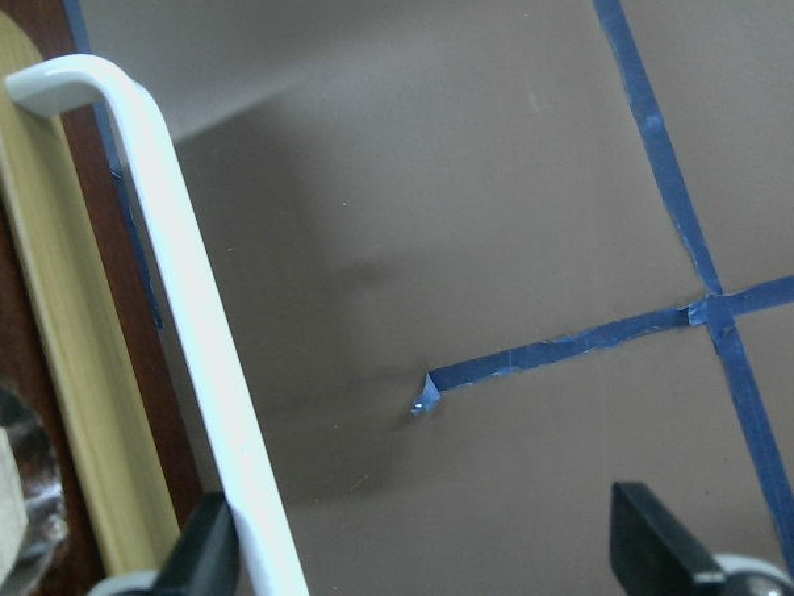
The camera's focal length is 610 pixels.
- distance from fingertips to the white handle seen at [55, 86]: 5.6 in
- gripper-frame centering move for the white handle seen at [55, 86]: 3.7 in to the left and 4.2 in up
